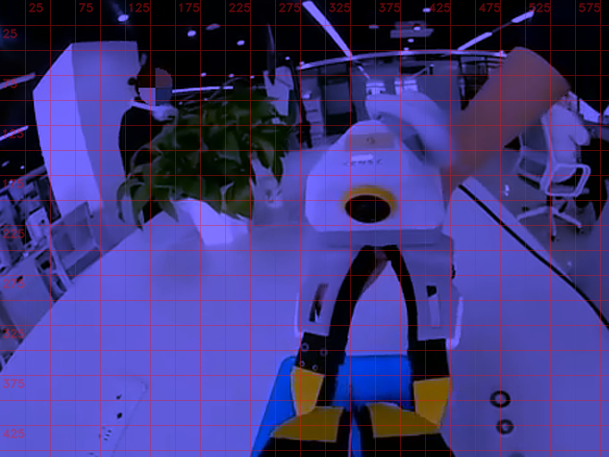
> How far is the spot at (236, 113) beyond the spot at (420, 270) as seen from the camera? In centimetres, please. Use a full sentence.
The depth of the spot at (236, 113) minus the depth of the spot at (420, 270) comes out to 41.3 cm.
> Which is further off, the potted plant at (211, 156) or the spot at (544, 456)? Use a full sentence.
Seen from the camera, of the potted plant at (211, 156) and the spot at (544, 456) the further one is the potted plant at (211, 156).
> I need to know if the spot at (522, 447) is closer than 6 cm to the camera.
Nope.
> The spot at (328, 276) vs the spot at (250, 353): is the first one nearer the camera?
Yep.
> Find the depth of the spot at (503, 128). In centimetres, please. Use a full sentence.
Along the camera's viewing axis, the spot at (503, 128) is 21.2 cm out.
